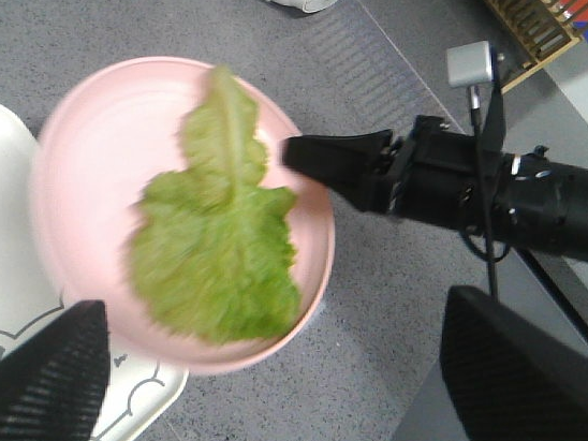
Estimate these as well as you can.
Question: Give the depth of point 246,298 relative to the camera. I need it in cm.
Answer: 31.5

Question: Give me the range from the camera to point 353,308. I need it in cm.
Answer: 54.3

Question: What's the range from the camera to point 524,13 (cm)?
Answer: 110.4

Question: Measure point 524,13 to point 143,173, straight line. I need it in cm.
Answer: 104.5

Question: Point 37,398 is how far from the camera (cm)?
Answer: 8.6

